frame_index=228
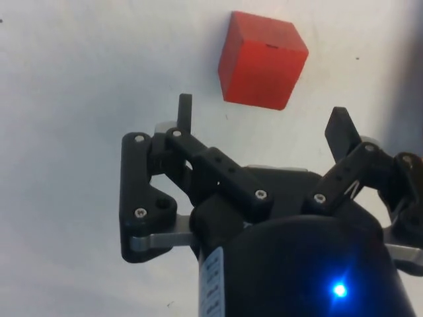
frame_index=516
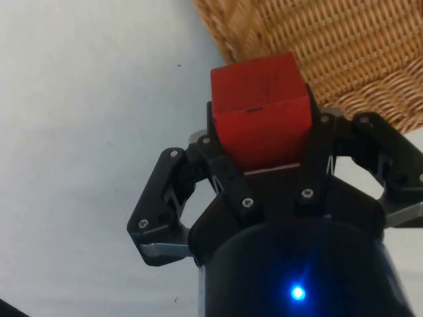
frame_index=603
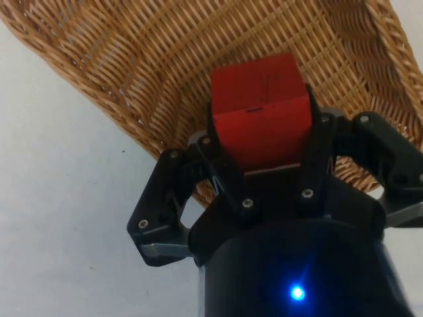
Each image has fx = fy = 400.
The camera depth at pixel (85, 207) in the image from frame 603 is 41.7 cm.
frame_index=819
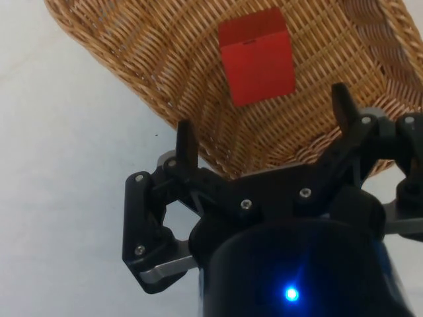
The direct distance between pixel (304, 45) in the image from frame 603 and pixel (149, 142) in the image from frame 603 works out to 14.2 cm.
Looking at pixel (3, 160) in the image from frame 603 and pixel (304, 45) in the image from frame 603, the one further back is pixel (3, 160) in the image from frame 603.
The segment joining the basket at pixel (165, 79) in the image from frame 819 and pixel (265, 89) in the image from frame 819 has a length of 8.3 cm.
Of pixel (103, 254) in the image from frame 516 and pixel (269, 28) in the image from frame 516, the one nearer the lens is pixel (269, 28) in the image from frame 516.
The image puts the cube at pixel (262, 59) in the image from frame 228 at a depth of 27.5 cm.
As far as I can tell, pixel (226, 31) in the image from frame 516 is 29.8 cm from the camera.
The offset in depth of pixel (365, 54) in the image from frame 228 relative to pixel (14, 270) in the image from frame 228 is -14.6 cm.
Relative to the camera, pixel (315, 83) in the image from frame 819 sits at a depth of 36.1 cm.
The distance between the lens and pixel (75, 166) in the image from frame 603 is 38.3 cm.
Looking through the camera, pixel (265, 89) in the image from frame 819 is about 30.4 cm away.
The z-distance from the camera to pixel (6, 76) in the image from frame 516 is 38.3 cm.
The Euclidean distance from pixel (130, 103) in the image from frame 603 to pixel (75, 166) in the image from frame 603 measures 12.8 cm.
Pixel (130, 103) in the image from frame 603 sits 28.7 cm from the camera.
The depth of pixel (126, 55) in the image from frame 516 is 37.3 cm.
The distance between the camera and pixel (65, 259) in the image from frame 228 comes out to 48.0 cm.
